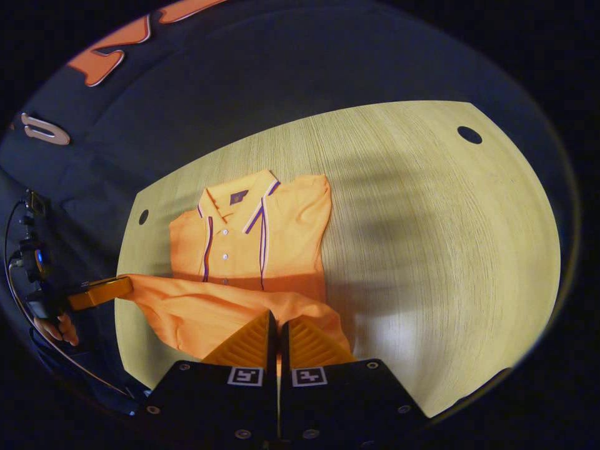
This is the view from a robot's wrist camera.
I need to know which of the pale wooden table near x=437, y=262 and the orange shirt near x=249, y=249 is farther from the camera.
The orange shirt.
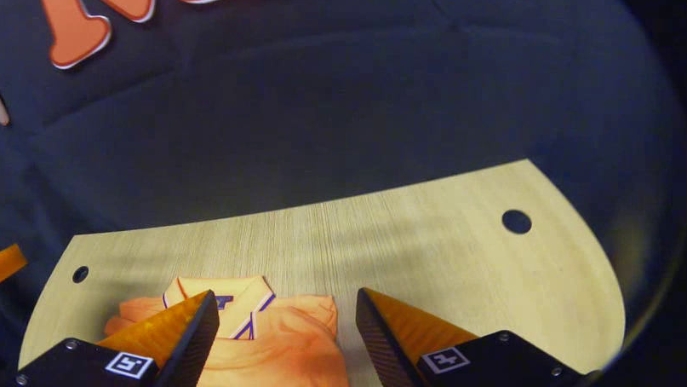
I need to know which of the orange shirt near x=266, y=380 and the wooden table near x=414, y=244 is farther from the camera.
The wooden table.
